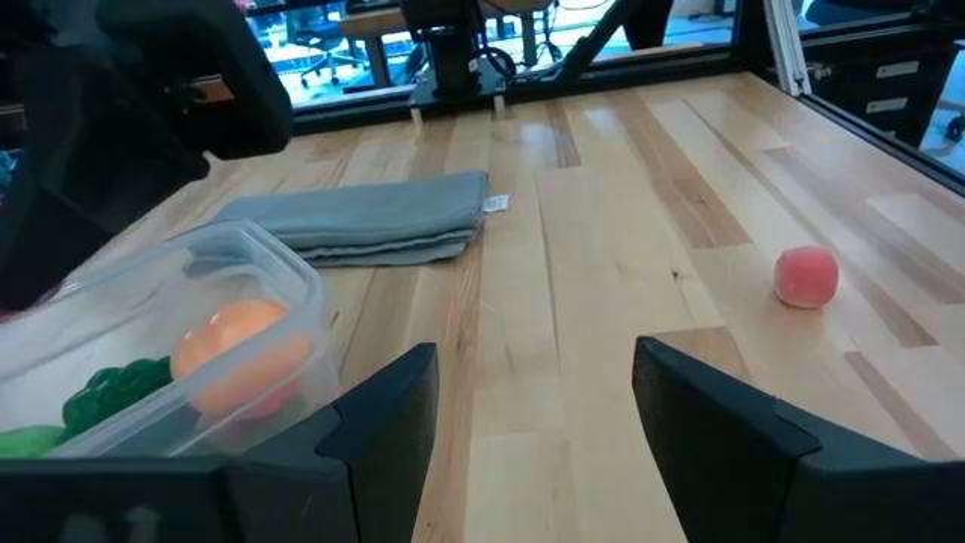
Of the pepper at <118, 386> and the orange ball at <243, 319>, the object located farther from the end-effector's fingertips is the pepper.
To line up with the gripper, the grey cloth at <407, 223> should be shifted sideways, as seen in the image, to the right.
toward the orange ball at <243, 319>, the camera-relative depth direction for the grey cloth at <407, 223>: closer
In image terms, the vertical direction the grey cloth at <407, 223> must move to reach the pepper at <118, 386> is down.
